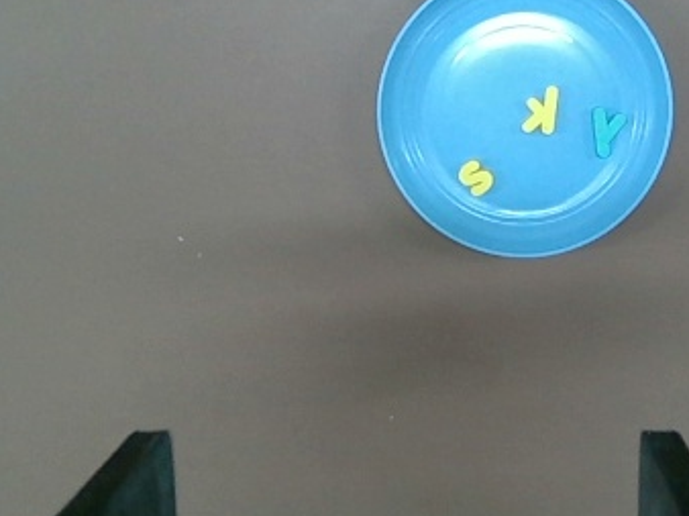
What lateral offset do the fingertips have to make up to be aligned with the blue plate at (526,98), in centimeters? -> right by 5.6
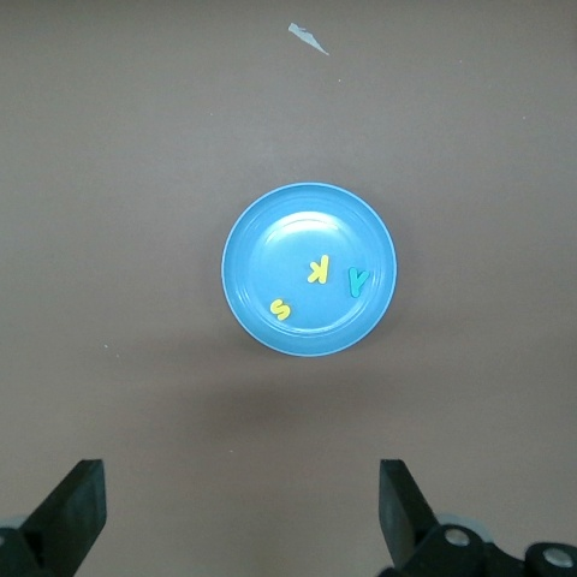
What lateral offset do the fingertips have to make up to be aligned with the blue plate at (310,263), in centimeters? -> right by 5.3
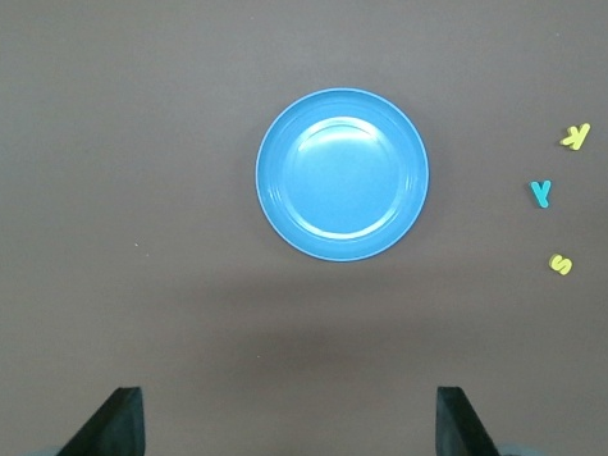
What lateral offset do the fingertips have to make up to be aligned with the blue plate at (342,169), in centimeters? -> right by 3.3
